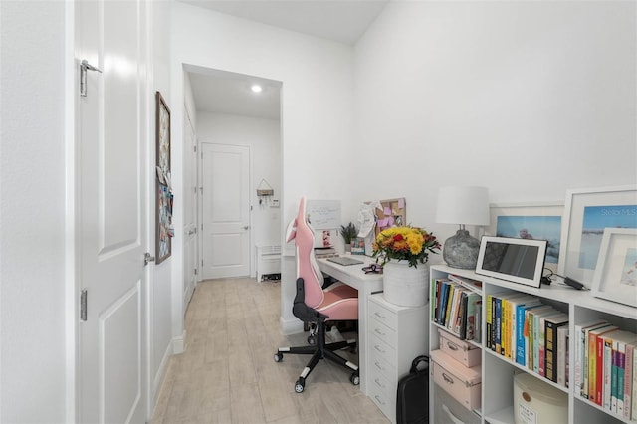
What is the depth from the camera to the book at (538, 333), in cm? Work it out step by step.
Opposite edges: (545, 305), (528, 369)
Physical size across the view ≈ 26.0 cm
Apparent size = √((545 − 528)² + (369 − 305)²) = 66 px
Focal length ≈ 260 px
Depth = focal length × physical size ÷ apparent size = 260 × 26.0 ÷ 66 = 102.4 cm
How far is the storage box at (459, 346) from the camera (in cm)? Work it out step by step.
Opposite edges: (439, 341), (480, 361)
Physical size across the view ≈ 23.9 cm
Apparent size = √((480 − 439)² + (361 − 341)²) = 46 px
Depth = focal length × physical size ÷ apparent size = 260 × 23.9 ÷ 46 = 135.1 cm
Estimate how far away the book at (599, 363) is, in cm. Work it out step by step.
Opposite edges: (609, 325), (594, 402)
Physical size across the view ≈ 25.4 cm
Apparent size = √((609 − 594)² + (402 − 325)²) = 78 px
Depth = focal length × physical size ÷ apparent size = 260 × 25.4 ÷ 78 = 84.7 cm
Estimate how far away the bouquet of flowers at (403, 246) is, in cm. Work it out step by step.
Opposite edges: (373, 244), (441, 247)
Physical size across the view ≈ 39.6 cm
Apparent size = √((441 − 373)² + (247 − 244)²) = 68 px
Depth = focal length × physical size ÷ apparent size = 260 × 39.6 ÷ 68 = 151.4 cm
